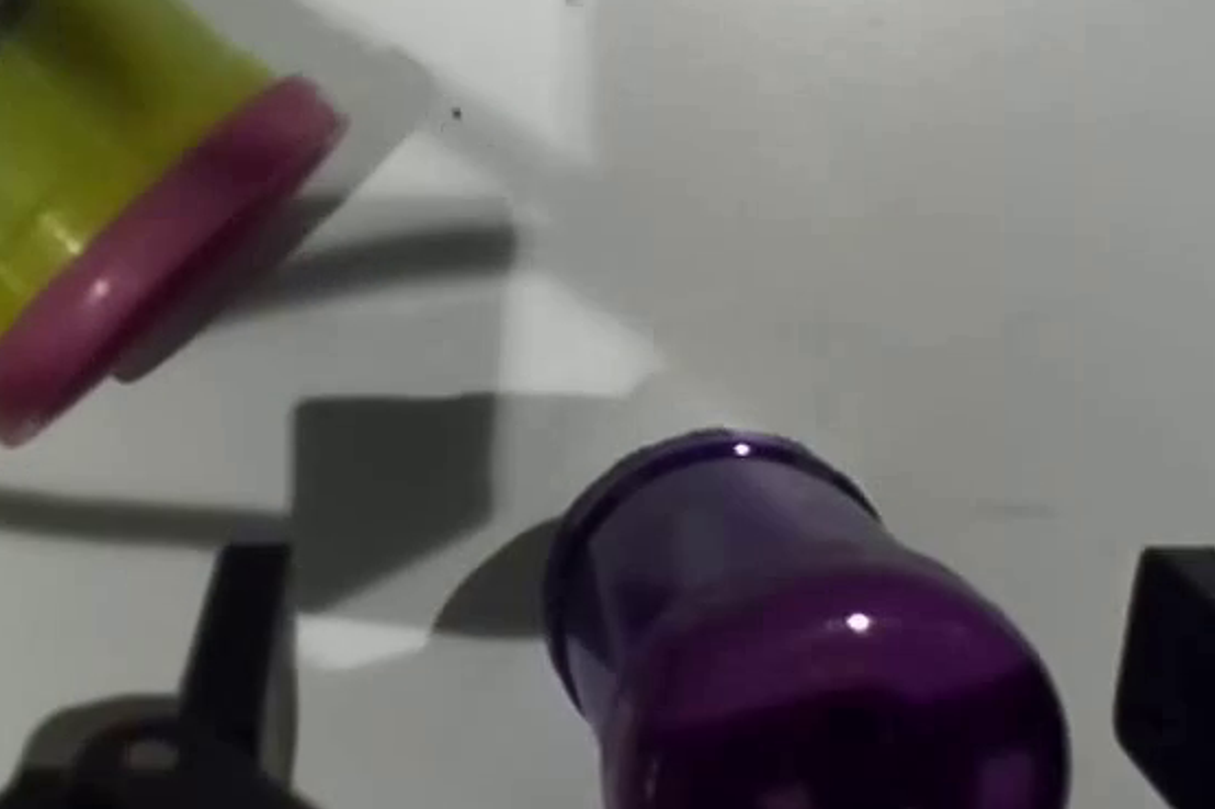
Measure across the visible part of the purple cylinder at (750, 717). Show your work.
Physical span: about 3.9 cm
Edges: (601, 769), (1013, 626)
Span in the image = sqrt((1013 - 601)^2 + (769 - 626)^2) = 436 px
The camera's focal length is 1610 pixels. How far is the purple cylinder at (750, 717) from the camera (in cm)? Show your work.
Depth = focal length * physical span / span in the image = 1610 * 3.9 / 436 = 14.4 cm
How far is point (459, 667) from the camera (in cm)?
21.3
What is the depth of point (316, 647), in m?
0.211
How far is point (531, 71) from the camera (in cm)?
19.6
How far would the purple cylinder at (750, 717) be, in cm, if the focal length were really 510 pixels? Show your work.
Depth = focal length * physical span / span in the image = 510 * 3.9 / 436 = 4.6 cm
